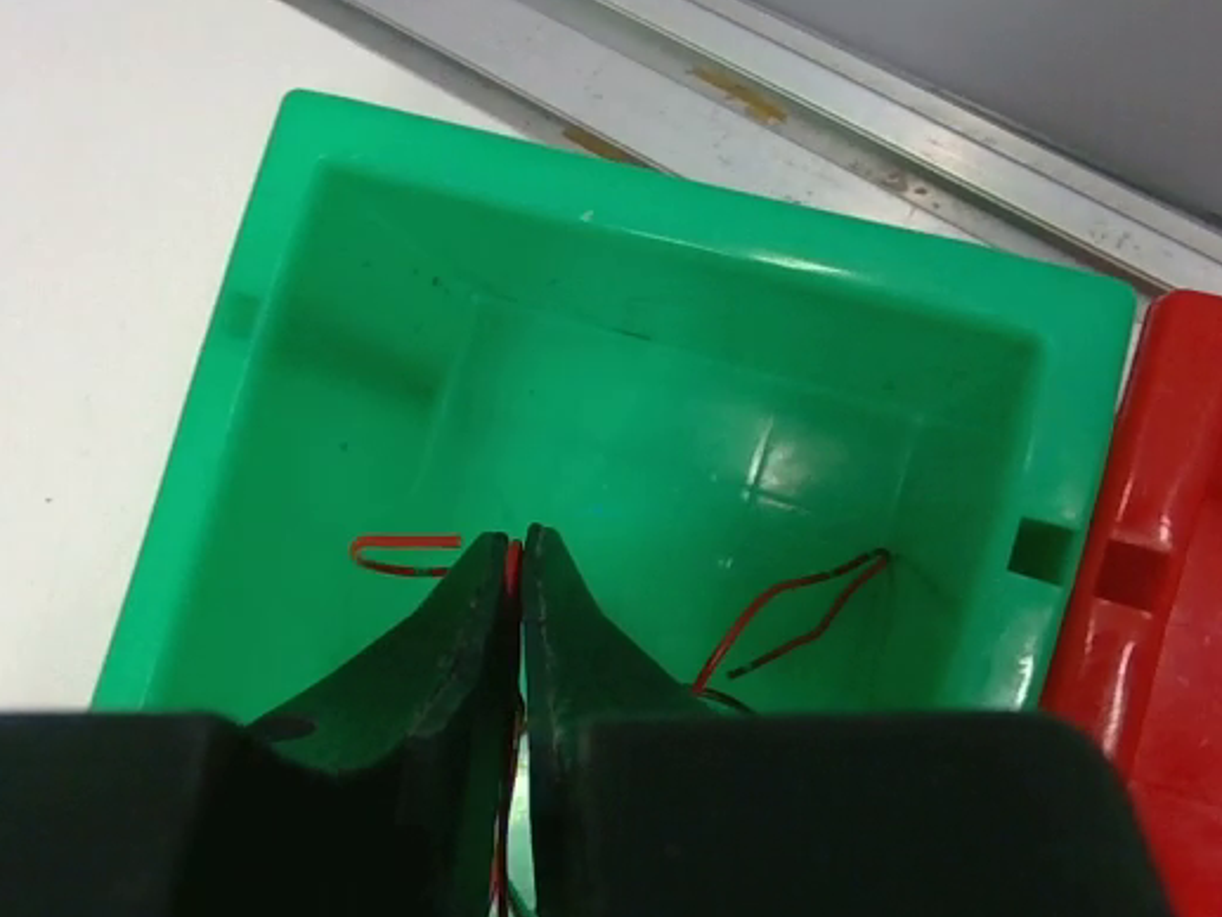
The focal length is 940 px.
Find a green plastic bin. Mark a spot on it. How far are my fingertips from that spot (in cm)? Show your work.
Where the fingertips would meet: at (517, 555), depth: about 14.9 cm
Green plastic bin: at (476, 332), depth: about 20.5 cm
Forward = object depth - fingertip depth = 20.5 - 14.9 = 5.6 cm
Right of the fingertips: about -1.1 cm
Down from the fingertips: about -4.1 cm
Distance = sqrt(forward^2 + right^2 + down^2) = sqrt(5.6^2 + (-1.1)^2 + (-4.1)^2) = 7.0 cm
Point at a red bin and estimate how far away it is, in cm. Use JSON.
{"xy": [1178, 662], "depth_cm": 17.0}
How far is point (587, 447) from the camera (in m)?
0.20
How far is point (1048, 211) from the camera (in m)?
0.21
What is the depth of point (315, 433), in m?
0.16
